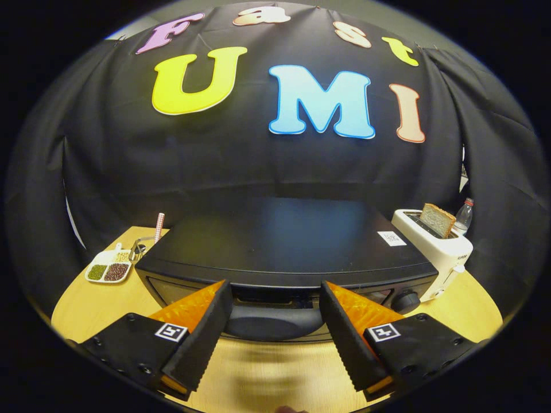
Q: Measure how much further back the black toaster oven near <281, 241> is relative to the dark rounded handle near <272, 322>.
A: The depth of the black toaster oven near <281, 241> exceeds that of the dark rounded handle near <272, 322> by 9.2 cm.
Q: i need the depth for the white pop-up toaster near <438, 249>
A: From where the picture was taken, the white pop-up toaster near <438, 249> is about 23.2 cm away.
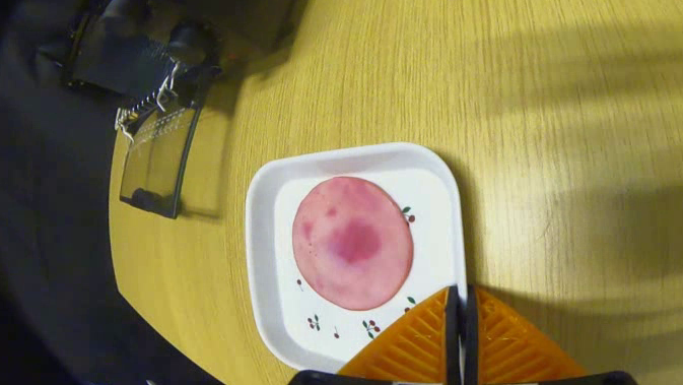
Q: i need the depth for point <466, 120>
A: From where the picture was taken, point <466, 120> is about 15.8 cm away.
